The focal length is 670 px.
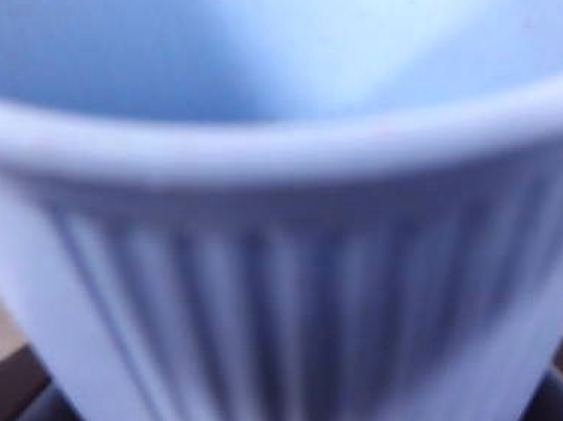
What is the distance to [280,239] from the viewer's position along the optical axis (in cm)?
5.2

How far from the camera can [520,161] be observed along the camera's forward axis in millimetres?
50

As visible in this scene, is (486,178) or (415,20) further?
(415,20)

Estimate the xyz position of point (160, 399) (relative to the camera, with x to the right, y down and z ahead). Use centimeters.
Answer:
(-1.2, 1.9, 6.8)

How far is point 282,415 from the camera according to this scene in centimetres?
6.9

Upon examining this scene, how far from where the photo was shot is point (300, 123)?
0.124 metres

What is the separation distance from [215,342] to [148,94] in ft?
0.206

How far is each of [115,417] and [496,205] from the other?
4.6 centimetres

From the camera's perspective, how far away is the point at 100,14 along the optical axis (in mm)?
103

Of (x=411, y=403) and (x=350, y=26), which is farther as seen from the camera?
(x=350, y=26)

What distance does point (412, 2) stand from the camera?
4.26 inches

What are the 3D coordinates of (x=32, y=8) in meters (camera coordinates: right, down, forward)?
(-0.035, -0.028, 0.094)

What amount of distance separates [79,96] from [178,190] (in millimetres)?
62

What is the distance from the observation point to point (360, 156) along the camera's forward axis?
0.048 m

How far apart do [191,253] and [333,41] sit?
0.073 meters

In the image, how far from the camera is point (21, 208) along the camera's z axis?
5.3 cm

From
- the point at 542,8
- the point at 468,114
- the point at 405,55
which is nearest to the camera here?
the point at 468,114

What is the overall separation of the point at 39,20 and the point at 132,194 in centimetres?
5.8

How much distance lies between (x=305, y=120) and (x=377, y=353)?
68 millimetres

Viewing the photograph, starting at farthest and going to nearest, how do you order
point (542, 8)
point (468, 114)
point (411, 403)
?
1. point (542, 8)
2. point (411, 403)
3. point (468, 114)

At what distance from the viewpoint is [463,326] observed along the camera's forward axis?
0.062 metres

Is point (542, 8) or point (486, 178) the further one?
point (542, 8)

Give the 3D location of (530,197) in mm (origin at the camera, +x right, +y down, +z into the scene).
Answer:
(20, -1, 53)
